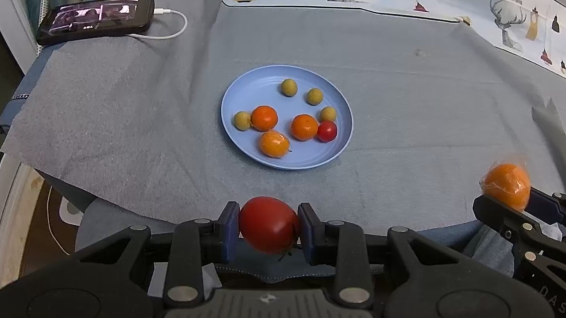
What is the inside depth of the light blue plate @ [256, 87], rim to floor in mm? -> 20 mm
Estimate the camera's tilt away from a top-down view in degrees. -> 30°
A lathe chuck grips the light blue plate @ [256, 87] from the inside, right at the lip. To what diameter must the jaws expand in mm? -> 186 mm
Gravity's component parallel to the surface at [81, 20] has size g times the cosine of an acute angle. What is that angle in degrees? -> 81°
